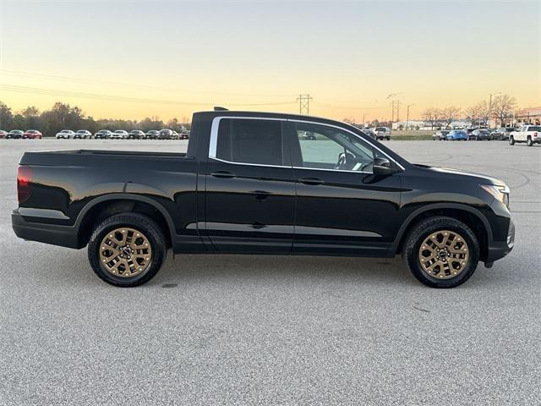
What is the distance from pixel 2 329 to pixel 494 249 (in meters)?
4.82

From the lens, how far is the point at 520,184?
1402 cm

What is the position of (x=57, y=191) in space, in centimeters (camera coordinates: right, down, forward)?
(-229, -12, 482)

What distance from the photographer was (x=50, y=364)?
317 centimetres

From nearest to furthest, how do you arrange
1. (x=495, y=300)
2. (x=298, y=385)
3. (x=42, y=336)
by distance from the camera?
(x=298, y=385)
(x=42, y=336)
(x=495, y=300)

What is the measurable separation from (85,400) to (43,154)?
3.08 m

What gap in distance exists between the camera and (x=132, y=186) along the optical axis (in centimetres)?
477

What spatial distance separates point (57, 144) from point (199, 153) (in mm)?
51422

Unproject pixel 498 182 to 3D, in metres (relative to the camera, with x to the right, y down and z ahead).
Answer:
(2.58, -0.23, 5.06)

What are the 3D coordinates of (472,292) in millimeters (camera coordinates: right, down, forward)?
(2150, 947, 4754)

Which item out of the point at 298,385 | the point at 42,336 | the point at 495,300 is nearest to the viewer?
the point at 298,385

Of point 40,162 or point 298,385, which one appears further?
point 40,162

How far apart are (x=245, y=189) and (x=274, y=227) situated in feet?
1.68

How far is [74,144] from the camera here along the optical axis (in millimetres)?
49312

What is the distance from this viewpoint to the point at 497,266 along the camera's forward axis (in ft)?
18.7

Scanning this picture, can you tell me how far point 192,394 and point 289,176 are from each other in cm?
254

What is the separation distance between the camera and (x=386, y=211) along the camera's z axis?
4805 mm

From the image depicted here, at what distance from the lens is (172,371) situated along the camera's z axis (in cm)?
310

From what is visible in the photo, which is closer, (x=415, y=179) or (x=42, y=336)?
(x=42, y=336)

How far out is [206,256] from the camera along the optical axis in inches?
238

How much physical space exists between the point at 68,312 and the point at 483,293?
13.5 ft

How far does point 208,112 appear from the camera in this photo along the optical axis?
16.3ft

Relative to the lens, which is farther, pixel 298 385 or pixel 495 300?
pixel 495 300
